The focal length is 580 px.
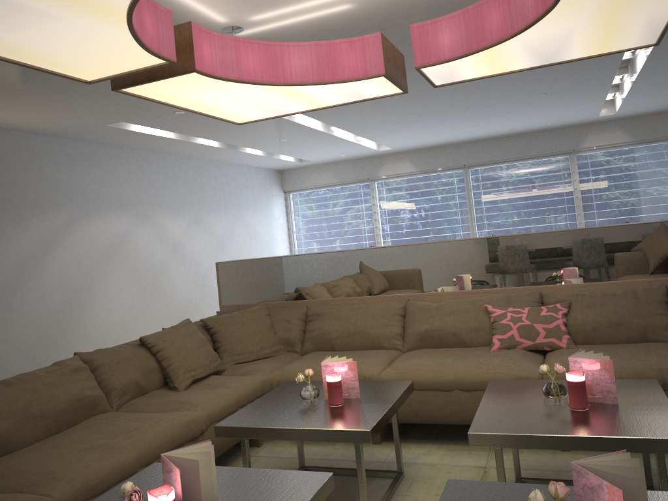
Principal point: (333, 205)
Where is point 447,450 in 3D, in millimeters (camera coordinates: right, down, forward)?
(565, 1218, 2863)

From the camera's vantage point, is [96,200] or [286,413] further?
[96,200]

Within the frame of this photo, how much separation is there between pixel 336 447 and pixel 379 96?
1.97 metres

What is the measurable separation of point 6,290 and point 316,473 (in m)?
4.88

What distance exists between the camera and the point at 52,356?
5924mm

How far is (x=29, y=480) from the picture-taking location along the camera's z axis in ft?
6.47

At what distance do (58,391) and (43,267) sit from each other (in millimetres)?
3892

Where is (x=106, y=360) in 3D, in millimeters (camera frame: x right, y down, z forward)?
(-1134, 775, 2877)

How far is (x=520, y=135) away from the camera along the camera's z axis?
973cm

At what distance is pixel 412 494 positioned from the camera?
2432mm

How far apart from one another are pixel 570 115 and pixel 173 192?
581 centimetres

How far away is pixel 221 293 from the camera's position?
4.32 m

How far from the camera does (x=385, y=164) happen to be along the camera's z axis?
34.7 ft

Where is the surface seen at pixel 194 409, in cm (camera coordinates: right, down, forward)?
(-65, 95, 267)

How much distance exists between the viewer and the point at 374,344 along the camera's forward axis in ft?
11.5

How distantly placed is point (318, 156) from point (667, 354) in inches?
301

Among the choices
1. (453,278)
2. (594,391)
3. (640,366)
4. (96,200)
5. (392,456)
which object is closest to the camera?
(594,391)

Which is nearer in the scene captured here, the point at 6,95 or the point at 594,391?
the point at 594,391

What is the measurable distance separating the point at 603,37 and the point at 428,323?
5.84 ft

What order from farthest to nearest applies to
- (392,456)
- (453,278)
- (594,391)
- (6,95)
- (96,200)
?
(96,200)
(6,95)
(453,278)
(392,456)
(594,391)

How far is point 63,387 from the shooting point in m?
2.54

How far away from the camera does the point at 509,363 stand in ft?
9.43

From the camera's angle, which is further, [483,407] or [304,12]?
[304,12]
